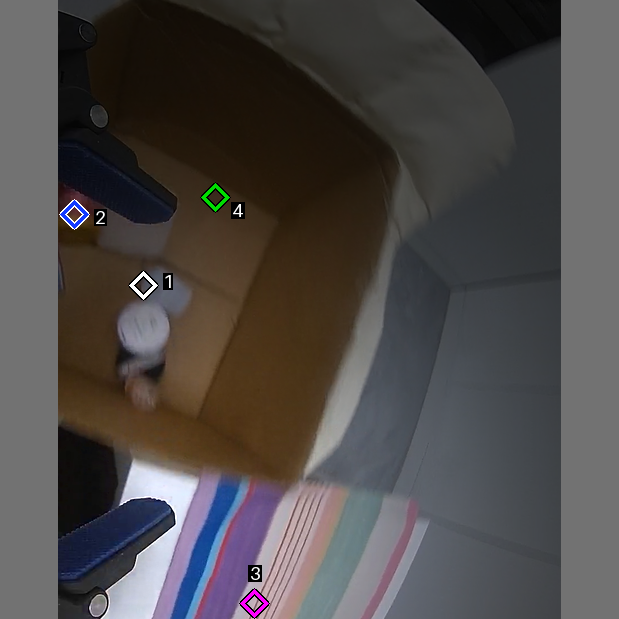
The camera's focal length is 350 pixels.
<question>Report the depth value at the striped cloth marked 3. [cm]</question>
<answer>Approximately 32.9 cm</answer>
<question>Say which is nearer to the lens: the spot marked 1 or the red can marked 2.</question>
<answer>The red can marked 2</answer>
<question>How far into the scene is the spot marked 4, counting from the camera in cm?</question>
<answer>Approximately 40.9 cm</answer>
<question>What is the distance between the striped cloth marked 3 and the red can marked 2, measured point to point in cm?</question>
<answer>Approximately 50.6 cm</answer>
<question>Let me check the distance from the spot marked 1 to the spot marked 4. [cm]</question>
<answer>Approximately 14.9 cm</answer>
